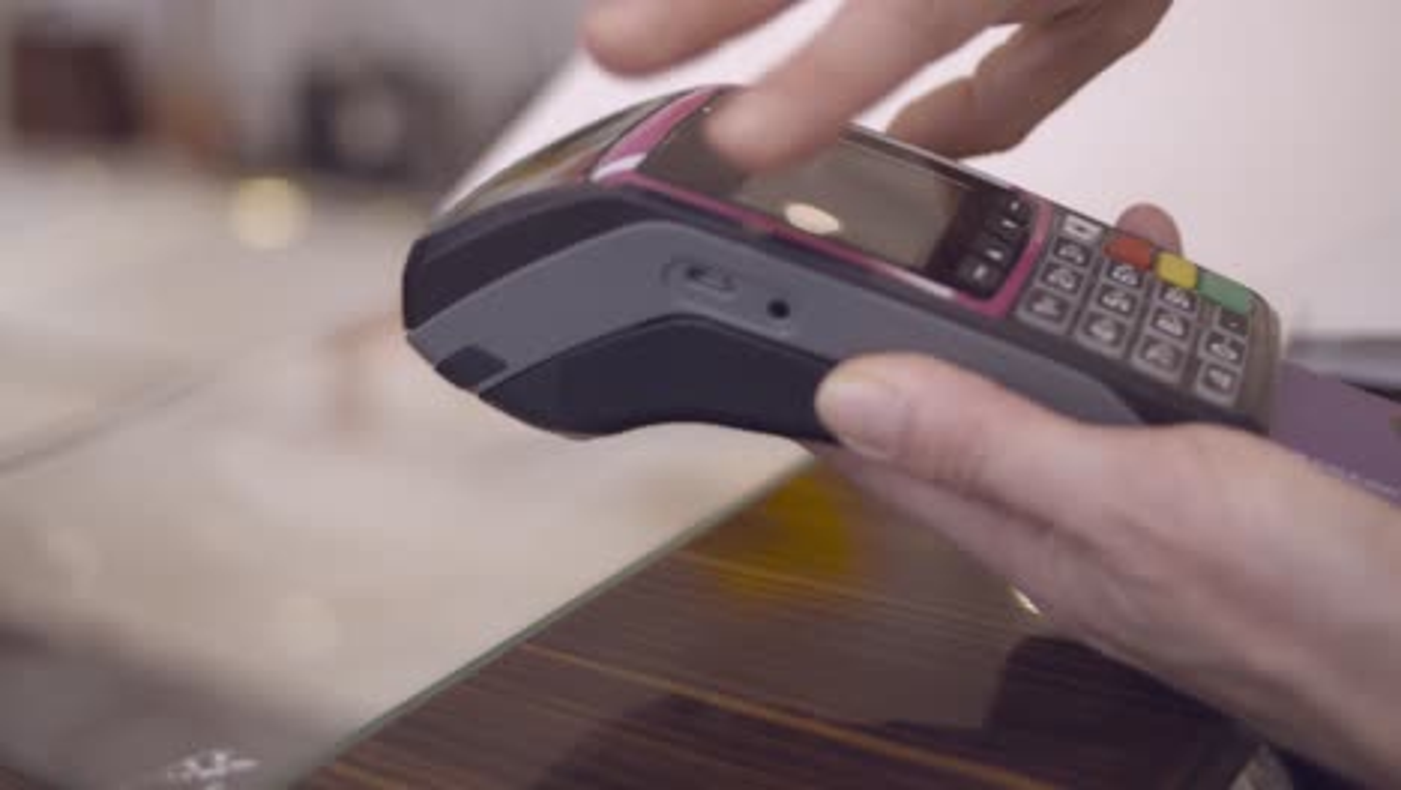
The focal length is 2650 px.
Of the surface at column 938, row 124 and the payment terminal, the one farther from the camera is the surface at column 938, row 124.
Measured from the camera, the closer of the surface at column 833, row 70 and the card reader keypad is the surface at column 833, row 70.
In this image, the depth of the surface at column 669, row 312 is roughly 49.3 cm.
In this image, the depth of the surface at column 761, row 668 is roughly 49.4 cm.
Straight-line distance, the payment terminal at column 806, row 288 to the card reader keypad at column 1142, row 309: 7.7 cm.
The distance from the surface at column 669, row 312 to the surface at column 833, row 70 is 6.5 cm.
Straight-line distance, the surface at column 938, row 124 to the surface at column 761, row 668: 16.6 cm.
